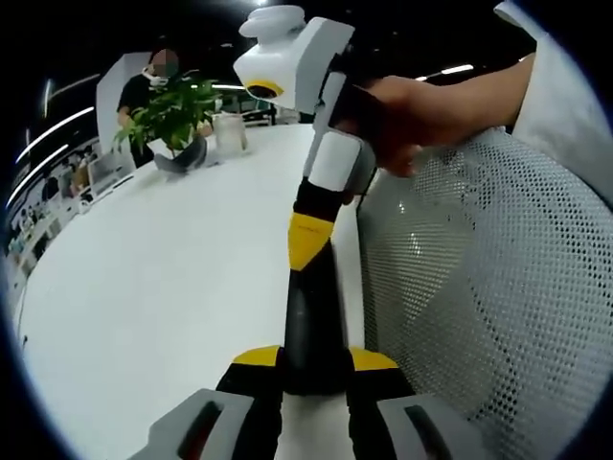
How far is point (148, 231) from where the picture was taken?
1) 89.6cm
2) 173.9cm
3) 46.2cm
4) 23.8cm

4

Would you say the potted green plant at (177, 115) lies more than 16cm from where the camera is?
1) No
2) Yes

2

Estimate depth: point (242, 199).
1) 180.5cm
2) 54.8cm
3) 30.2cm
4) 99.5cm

3

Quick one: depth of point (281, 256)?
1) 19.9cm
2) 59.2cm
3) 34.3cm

1

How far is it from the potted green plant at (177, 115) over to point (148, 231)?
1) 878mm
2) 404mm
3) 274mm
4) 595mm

2

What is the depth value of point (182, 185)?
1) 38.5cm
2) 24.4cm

1

